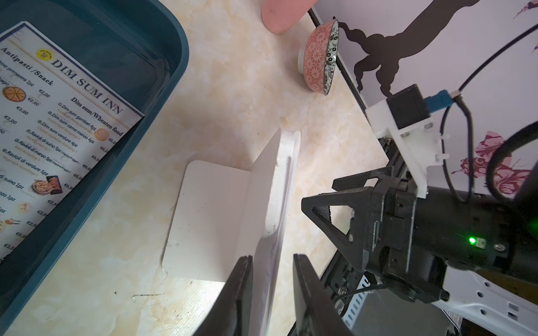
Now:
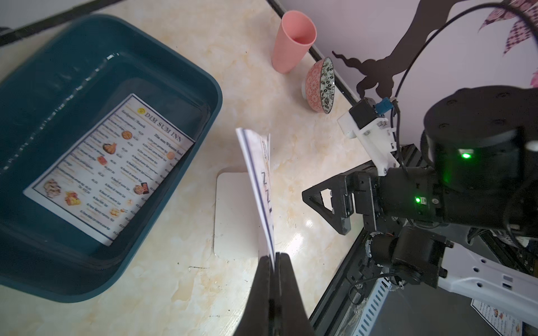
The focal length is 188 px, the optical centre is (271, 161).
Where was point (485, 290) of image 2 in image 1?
[487, 318]
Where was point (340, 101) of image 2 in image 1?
[337, 82]
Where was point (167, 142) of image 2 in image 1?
[96, 112]
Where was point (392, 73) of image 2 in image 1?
[399, 56]
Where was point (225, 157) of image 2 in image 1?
[191, 141]
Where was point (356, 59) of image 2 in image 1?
[361, 31]
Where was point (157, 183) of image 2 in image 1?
[77, 177]
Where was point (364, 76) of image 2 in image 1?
[366, 54]
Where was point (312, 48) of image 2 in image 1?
[311, 7]
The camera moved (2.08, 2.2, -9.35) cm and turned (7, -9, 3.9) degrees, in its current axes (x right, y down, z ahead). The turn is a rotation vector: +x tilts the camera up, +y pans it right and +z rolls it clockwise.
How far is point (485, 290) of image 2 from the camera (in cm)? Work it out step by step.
In image 1: (487, 318)
Lens distortion: small, but non-square pixels can throw off triangulation
Depth ≈ 26.8 cm
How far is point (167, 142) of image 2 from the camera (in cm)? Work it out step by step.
In image 1: (96, 112)
Lens distortion: small
With the camera's turn undone = (96, 112) rotated by (-7, 9, -3.9) degrees = (145, 150)
Disparity in x = 145 - 167 = -22 px
Pixels from centre = 145 - 271 = -126 px
Depth = (focal length × move right - pixels from centre × move ahead) / disparity = (188 × 2.08 - (-126) × (-9.35)) / (-22) = (391.04 - 1178.1) / (-22) = -787.06 / (-22) = 35.8 cm
